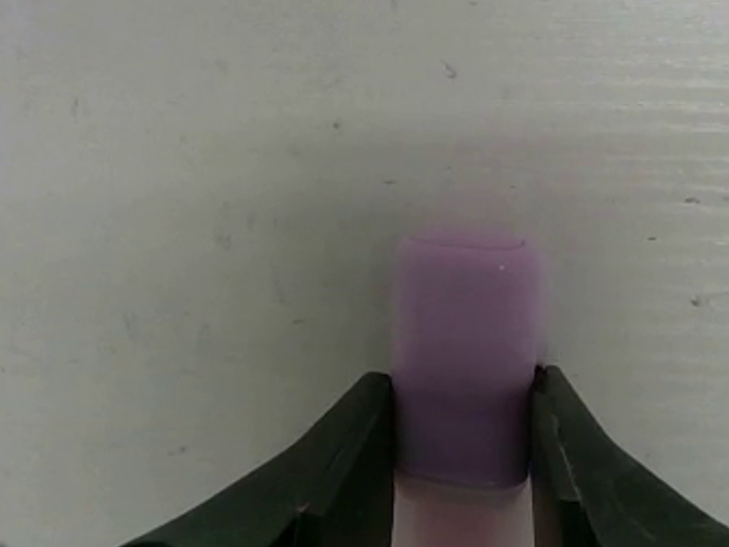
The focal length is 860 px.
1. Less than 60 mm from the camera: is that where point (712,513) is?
no
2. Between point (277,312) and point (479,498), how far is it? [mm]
Around 49 mm, point to point.
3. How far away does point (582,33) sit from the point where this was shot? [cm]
13.6 cm from the camera.
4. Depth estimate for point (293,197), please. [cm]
15.5 cm, roughly.
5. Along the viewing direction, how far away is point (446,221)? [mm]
Approximately 149 mm.
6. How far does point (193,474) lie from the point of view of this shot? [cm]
17.3 cm or so.
